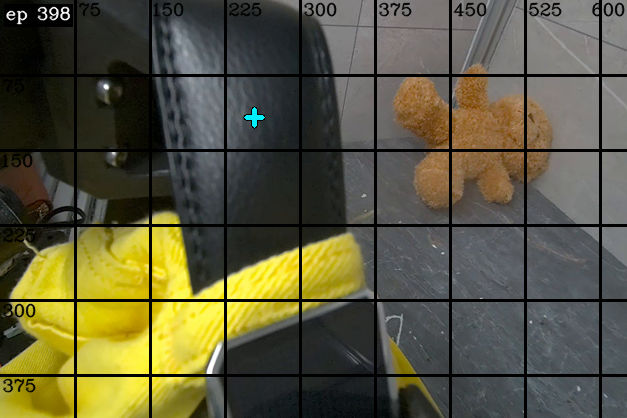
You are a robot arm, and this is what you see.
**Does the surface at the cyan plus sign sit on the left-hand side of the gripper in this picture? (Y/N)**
Y

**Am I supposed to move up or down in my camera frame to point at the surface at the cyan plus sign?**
In the picture, up.

